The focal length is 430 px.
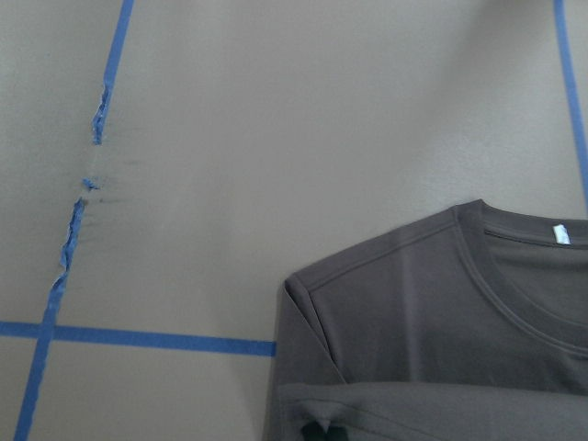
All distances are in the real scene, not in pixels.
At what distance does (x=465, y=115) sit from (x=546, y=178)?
0.271 feet

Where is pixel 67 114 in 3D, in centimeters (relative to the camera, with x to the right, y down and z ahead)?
(-18.5, -8.8, 34.7)

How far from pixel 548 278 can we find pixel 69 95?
40.5 cm

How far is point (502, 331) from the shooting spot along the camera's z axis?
305mm

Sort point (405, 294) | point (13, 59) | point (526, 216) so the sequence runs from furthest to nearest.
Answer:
point (13, 59) > point (526, 216) > point (405, 294)

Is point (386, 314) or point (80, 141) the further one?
point (80, 141)

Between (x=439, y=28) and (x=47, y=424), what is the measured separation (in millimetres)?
440

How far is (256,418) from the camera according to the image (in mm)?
282

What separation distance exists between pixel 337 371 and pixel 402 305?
66 mm

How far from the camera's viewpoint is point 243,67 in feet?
1.208

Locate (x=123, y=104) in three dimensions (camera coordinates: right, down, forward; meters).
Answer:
(-0.141, -0.098, 0.352)

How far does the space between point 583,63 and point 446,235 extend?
0.723ft

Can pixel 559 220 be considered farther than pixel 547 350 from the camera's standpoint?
Yes

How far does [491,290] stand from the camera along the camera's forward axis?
1.030ft

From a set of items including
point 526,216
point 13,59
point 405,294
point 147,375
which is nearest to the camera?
point 147,375

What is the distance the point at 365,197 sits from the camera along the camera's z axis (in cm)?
33.5

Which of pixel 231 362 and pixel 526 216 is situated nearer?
pixel 231 362

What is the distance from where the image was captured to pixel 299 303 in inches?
12.07

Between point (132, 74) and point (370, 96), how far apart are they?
20.2 centimetres

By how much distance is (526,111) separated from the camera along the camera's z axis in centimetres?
36.5

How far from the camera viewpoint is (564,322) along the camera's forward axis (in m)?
0.308

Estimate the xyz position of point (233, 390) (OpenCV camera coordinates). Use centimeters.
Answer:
(-4.1, 11.3, 28.7)

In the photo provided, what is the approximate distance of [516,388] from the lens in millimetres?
293
